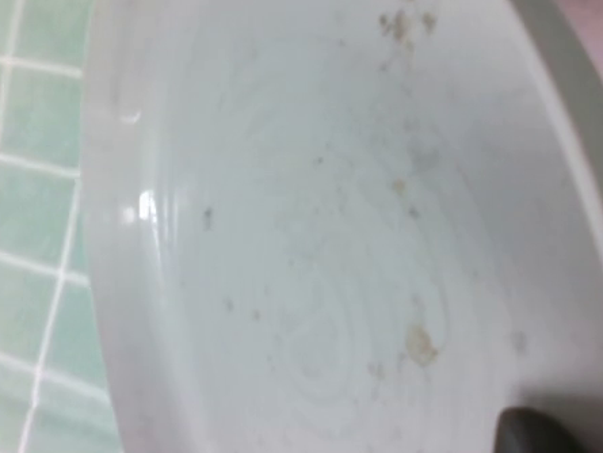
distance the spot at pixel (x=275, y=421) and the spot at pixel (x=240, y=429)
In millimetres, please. around 18 millimetres
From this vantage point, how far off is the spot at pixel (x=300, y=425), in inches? around 8 inches
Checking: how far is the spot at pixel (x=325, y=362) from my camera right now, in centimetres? around 18 centimetres
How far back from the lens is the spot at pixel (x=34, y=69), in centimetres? around 34 centimetres
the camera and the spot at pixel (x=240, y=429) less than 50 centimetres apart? yes
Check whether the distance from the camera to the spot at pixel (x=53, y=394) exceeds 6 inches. yes
